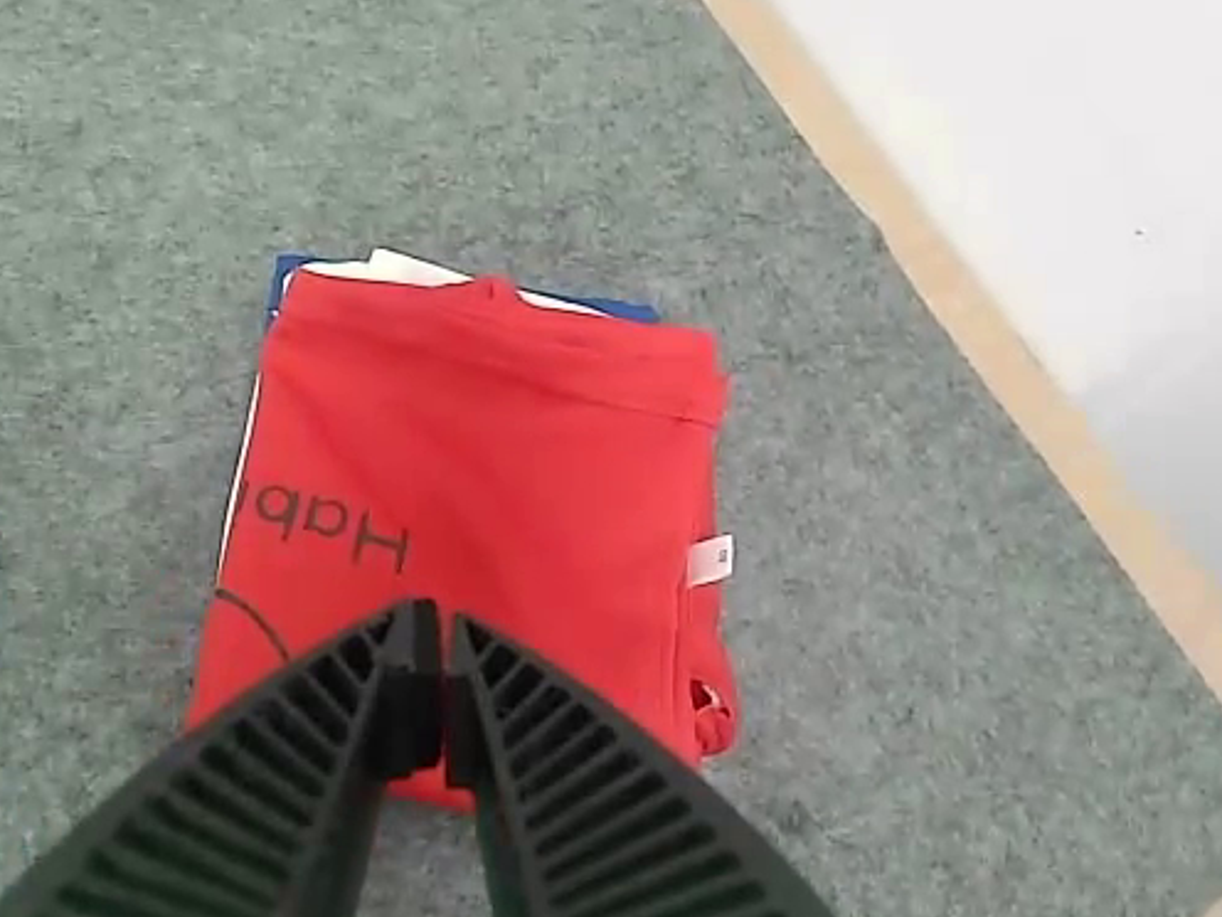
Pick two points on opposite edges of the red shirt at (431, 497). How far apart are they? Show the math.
True span ≈ 15.2 cm
Opposite edges: (232, 481), (714, 521)
Span in the image = √((714 − 232)² + (521 − 481)²) = 484 px
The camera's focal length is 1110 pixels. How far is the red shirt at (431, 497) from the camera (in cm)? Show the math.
Distance = focal length × true span / span in the image = 1110 × 15.2 / 484 = 34.9 cm
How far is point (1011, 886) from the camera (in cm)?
38.7
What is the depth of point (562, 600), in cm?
33.7
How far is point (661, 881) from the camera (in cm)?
8.8
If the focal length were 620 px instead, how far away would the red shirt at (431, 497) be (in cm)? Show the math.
Distance = focal length × true span / span in the image = 620 × 15.2 / 484 = 19.5 cm
